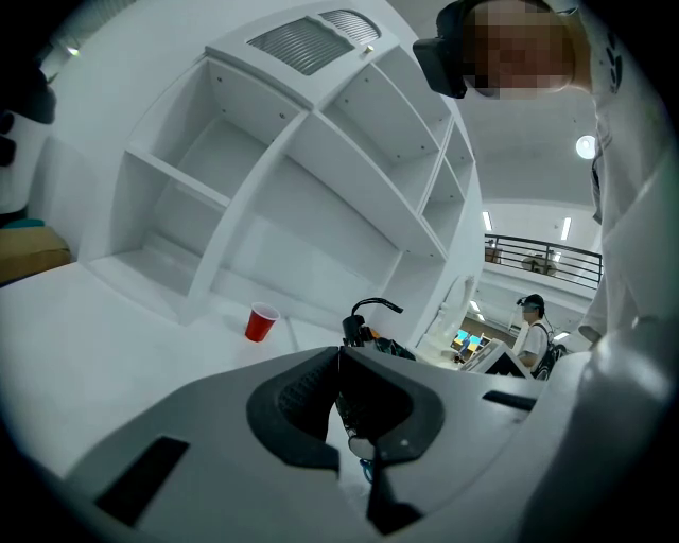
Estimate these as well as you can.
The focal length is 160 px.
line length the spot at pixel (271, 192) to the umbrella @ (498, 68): Not found.
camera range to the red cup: 0.34 m.
